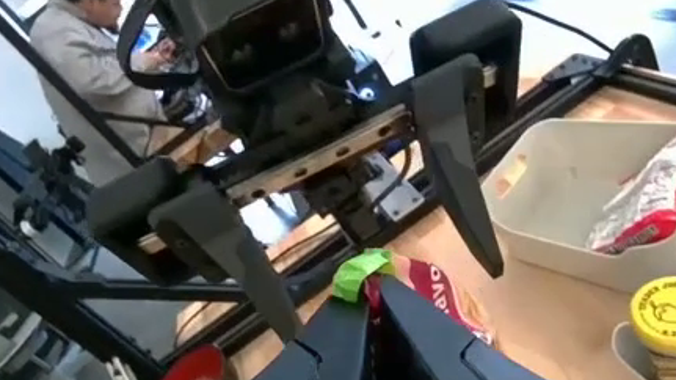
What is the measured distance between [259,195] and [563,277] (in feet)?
1.25

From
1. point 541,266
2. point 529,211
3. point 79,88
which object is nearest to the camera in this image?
point 541,266

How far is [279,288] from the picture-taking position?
18.4cm

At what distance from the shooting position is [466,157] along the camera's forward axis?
19.0cm

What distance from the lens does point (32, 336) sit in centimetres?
233.2

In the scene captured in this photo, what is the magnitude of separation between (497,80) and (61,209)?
180.7 cm

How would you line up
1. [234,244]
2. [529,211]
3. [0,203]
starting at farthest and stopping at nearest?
[0,203]
[529,211]
[234,244]

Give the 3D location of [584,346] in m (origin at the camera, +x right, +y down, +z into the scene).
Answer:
(0.210, 0.133, 0.431)

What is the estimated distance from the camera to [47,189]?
167.1 cm

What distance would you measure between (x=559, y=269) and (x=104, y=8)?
1.90 m

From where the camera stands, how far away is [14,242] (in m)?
0.58

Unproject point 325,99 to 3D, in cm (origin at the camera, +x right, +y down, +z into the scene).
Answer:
(-0.5, -3.7, 21.2)

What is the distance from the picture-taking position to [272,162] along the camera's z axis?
8.56 inches

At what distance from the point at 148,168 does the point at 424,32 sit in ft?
0.40

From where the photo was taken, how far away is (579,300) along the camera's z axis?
466 mm

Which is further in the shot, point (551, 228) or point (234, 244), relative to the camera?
point (551, 228)

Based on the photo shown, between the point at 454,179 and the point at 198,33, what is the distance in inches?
4.06

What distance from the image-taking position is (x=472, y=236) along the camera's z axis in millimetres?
179

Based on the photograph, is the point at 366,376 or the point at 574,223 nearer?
the point at 366,376

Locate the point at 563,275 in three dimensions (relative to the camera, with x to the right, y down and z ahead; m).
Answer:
(0.220, 0.083, 0.495)

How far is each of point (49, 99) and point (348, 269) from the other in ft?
6.42

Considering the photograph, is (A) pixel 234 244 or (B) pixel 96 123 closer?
(A) pixel 234 244

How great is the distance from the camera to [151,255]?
8.60 inches
